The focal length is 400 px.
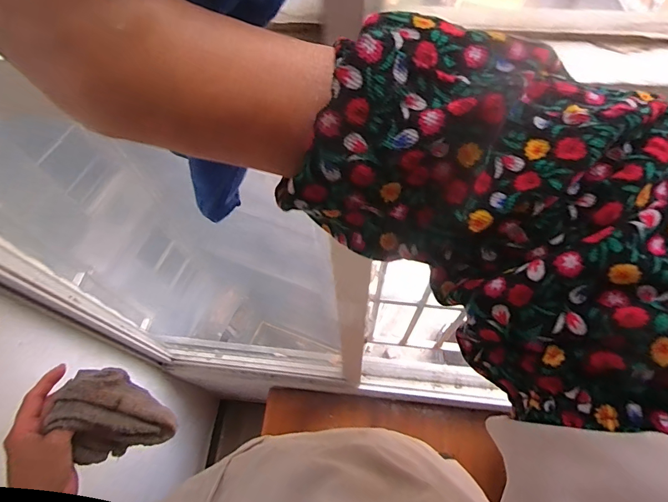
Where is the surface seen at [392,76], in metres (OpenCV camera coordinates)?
(0.019, -0.056, 0.128)

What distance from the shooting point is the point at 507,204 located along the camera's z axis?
5.40 inches

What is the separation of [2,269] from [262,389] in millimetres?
866

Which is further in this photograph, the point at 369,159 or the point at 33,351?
the point at 33,351

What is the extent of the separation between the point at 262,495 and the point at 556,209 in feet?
0.799

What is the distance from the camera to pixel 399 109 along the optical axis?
133mm

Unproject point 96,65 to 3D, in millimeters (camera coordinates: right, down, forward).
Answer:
(-90, -70, 150)

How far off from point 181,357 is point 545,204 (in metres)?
1.375

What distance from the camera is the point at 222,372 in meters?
1.331

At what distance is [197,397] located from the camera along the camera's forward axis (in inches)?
58.77

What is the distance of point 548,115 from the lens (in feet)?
0.480

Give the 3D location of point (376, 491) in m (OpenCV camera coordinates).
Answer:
(0.025, 0.141, 0.232)

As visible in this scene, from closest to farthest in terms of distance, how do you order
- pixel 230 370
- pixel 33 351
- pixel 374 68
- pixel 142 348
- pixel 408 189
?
pixel 374 68
pixel 408 189
pixel 33 351
pixel 142 348
pixel 230 370

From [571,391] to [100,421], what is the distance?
0.447 m

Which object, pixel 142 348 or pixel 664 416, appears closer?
pixel 664 416

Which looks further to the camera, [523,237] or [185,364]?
[185,364]

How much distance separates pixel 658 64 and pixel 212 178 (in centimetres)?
27.5

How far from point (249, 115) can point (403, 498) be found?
0.725 ft

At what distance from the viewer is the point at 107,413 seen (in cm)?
42.2

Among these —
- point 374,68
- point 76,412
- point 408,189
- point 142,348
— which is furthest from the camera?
point 142,348

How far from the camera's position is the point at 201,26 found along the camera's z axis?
5.60 inches

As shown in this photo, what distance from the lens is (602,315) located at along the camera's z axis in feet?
0.428

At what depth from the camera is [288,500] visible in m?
0.242
